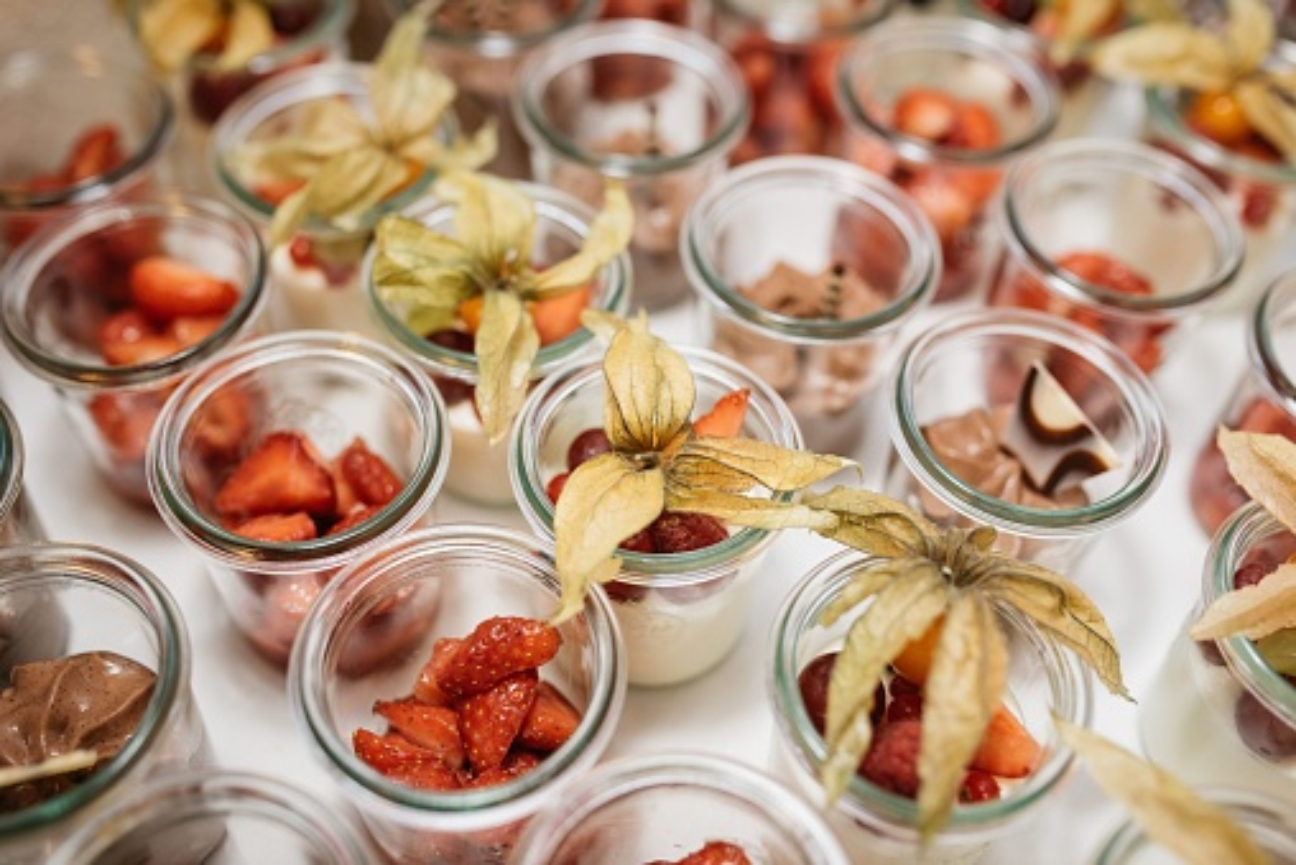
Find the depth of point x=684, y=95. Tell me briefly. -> 634 millimetres or so.
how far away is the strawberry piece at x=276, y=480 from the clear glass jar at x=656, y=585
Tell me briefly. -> They're about 103 millimetres apart.
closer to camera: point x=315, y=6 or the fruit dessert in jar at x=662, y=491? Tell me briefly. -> It's the fruit dessert in jar at x=662, y=491.
